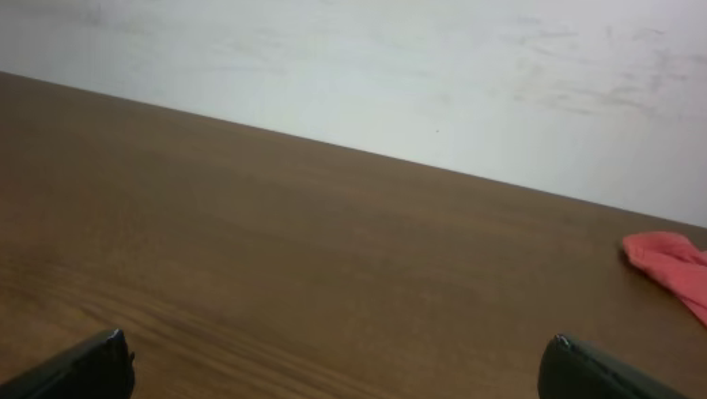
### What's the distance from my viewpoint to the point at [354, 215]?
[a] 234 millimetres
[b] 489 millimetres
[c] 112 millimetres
b

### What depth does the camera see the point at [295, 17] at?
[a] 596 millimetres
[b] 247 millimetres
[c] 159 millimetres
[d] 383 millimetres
a

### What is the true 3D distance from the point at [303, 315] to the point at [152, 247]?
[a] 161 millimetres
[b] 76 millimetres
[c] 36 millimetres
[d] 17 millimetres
a

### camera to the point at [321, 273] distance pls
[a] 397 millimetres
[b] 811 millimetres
a

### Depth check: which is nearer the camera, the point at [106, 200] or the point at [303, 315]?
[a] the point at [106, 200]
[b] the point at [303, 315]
b

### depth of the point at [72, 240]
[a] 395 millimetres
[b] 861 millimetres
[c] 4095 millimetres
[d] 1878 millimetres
a

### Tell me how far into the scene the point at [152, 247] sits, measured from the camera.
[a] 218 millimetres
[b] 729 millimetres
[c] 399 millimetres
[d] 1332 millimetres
c

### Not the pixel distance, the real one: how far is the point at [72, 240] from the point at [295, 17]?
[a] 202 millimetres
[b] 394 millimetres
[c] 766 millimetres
b

